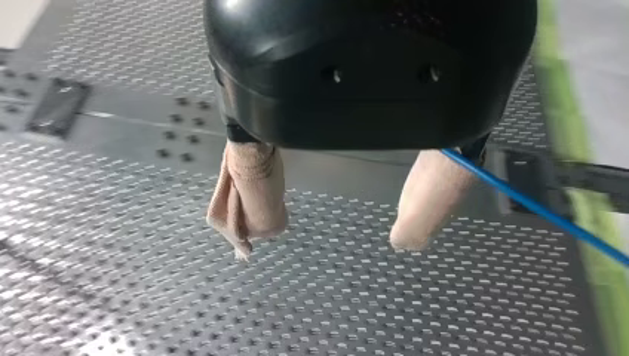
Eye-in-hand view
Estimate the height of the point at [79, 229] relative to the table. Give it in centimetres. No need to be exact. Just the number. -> 0
